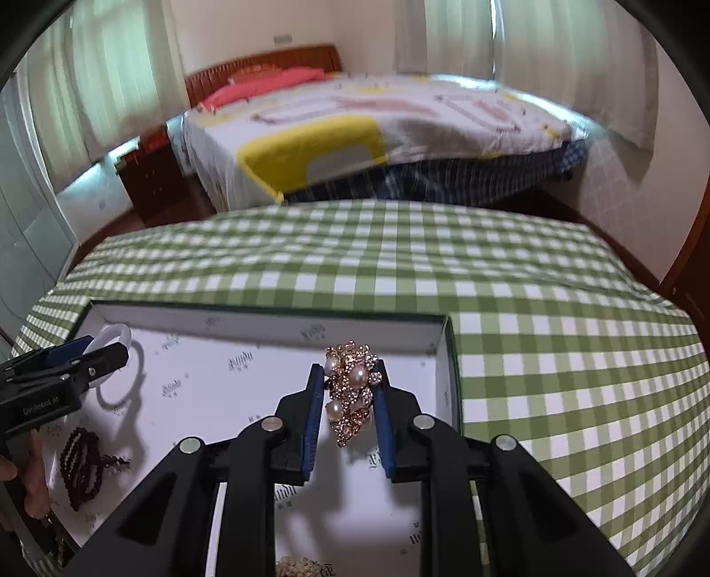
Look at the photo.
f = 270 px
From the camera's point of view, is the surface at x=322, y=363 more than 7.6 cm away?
yes

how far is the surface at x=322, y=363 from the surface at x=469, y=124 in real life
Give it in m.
~0.605 m

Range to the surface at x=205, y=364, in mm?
~171 mm

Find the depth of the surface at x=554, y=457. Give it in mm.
~104 mm

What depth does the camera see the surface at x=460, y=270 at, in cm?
~20.0 cm

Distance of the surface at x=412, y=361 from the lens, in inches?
~6.2 in

